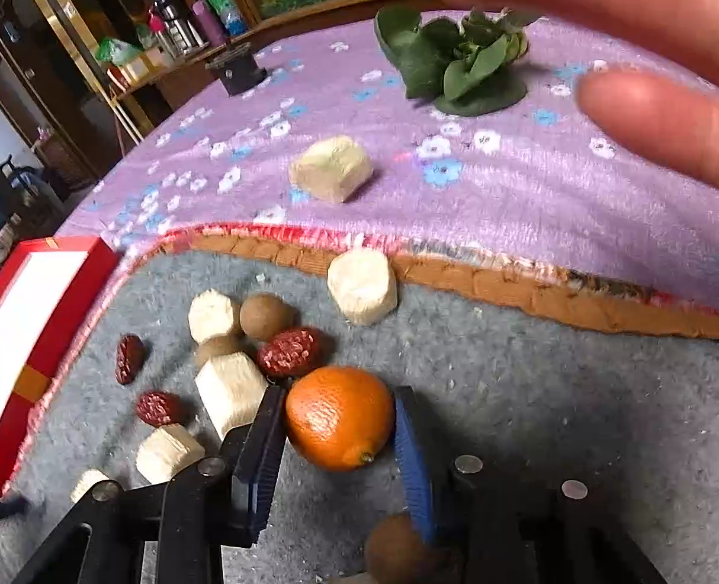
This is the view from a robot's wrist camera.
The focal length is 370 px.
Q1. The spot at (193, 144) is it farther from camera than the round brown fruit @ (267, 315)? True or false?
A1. true

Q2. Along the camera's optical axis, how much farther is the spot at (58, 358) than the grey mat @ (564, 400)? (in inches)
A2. Behind the grey mat @ (564, 400), at a greater camera distance, sits the spot at (58, 358), by 4.0 in.

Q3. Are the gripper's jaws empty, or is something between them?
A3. An orange fruit is between them

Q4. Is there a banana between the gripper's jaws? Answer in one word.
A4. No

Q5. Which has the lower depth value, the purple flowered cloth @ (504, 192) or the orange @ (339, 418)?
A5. Comparing how far the purple flowered cloth @ (504, 192) and the orange @ (339, 418) are from the camera, the nearer is the orange.

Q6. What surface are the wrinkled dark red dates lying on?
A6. A grey mat

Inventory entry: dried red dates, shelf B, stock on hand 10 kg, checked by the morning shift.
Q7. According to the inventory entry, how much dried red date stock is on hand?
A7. 10 kg

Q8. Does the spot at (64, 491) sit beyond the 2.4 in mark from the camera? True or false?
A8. true

